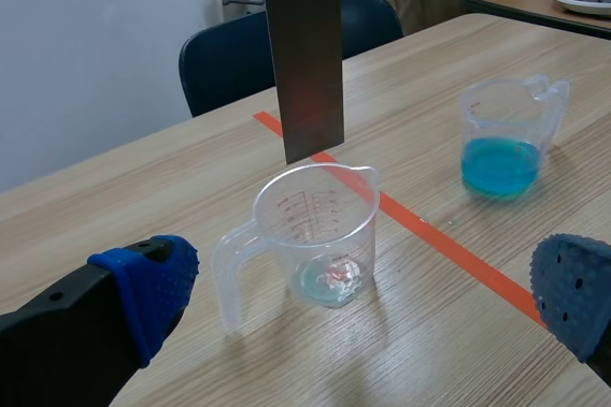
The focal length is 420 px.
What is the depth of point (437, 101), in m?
0.590
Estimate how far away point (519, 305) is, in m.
0.326
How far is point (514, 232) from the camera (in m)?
0.386
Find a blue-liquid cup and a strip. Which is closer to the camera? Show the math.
Blue-liquid cup: at (527, 112), depth ≈ 43.2 cm
Strip: at (508, 289), depth ≈ 33.9 cm
Compare the depths: 33.9 < 43.2
Closer to the camera: strip
